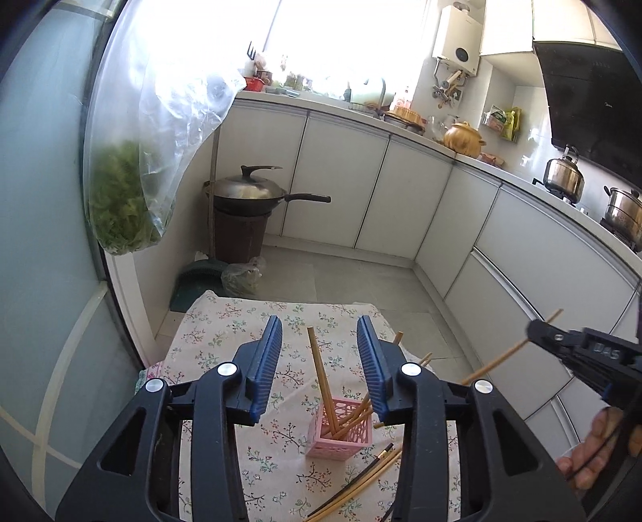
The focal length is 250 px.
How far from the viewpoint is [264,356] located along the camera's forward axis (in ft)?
0.291

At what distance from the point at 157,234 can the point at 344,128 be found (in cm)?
105.5

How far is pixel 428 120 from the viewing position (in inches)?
54.82

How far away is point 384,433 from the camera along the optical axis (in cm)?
36.4

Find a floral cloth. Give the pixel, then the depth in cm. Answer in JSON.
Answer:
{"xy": [224, 333], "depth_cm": 47.3}

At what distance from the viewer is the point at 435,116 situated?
144.2 cm

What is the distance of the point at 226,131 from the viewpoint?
3.131 ft

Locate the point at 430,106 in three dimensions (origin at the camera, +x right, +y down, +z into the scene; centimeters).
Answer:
(79.8, -113.7, 141.6)

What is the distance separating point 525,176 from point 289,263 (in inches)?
62.02

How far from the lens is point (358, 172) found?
113.7cm

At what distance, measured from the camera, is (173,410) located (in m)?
0.061

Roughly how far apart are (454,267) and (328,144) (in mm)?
842

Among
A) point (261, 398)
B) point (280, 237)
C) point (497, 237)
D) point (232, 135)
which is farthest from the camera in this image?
point (280, 237)

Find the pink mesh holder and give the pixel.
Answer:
(340, 431)

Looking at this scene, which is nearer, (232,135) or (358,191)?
(232,135)

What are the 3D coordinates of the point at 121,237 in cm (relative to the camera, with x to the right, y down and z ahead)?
(-17.4, -2.2, 16.4)

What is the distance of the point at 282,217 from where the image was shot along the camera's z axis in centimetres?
123.3

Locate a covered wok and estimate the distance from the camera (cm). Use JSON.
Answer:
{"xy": [248, 192], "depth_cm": 85.7}

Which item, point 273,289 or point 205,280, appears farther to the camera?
point 273,289

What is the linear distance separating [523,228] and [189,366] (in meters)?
1.102
